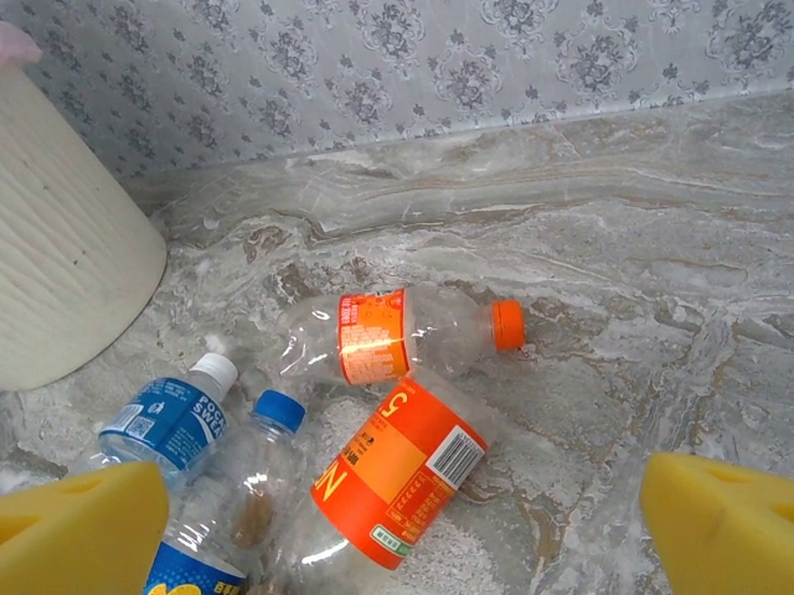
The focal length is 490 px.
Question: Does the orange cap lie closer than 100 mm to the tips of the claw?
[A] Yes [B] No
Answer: [B]

